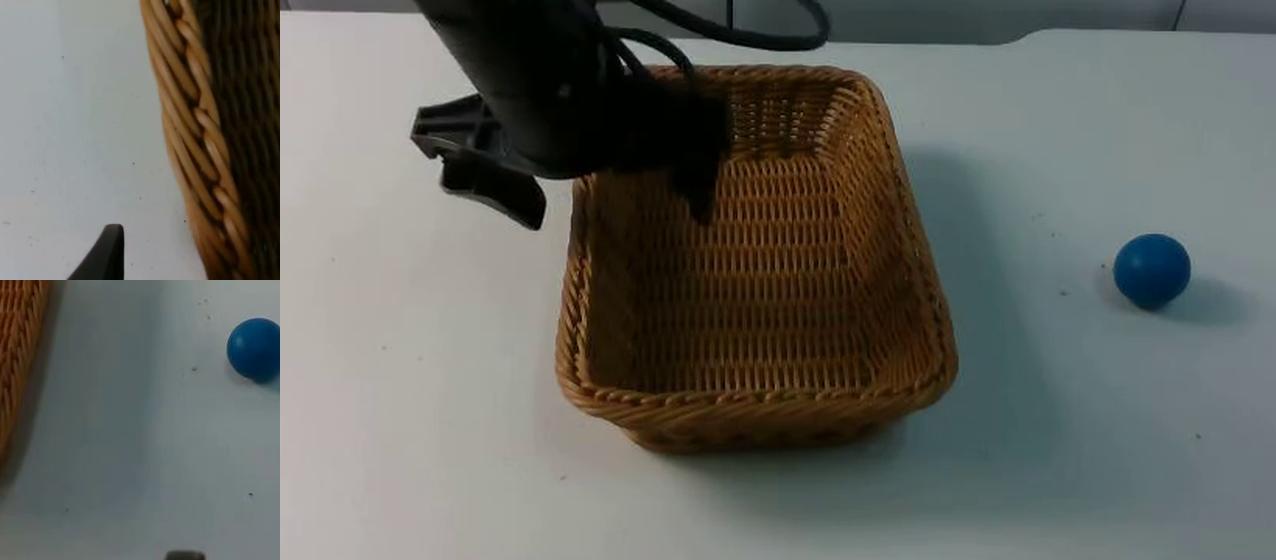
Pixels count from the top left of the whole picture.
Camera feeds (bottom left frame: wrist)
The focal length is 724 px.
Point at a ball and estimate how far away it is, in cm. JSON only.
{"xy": [258, 348], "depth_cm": 50.5}
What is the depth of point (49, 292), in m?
0.619
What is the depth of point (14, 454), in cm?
51.0
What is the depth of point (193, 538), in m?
0.454
